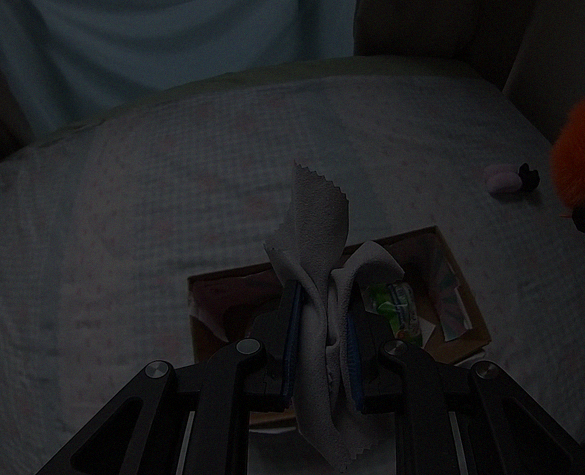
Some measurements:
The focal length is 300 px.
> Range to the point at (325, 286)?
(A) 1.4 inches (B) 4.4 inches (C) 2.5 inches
(B)
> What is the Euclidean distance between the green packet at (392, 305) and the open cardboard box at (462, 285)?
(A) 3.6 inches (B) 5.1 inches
(A)
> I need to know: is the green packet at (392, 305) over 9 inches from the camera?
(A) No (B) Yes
(B)
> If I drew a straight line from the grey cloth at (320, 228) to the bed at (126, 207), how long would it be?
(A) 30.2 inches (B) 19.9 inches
(B)
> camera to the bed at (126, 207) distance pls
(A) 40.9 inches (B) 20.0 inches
(B)
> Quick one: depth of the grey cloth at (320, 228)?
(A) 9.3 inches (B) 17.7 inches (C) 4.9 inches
(C)
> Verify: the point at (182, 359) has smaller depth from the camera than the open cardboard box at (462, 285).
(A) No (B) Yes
(A)
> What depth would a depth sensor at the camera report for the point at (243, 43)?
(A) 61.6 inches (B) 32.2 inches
(B)
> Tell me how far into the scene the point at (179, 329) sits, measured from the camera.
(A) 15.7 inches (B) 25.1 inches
(A)
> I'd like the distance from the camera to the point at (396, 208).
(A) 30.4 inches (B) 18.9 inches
(B)
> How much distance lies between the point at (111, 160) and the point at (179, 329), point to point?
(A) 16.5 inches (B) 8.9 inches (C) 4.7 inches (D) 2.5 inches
(A)
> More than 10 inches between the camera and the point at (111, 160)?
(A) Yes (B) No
(A)
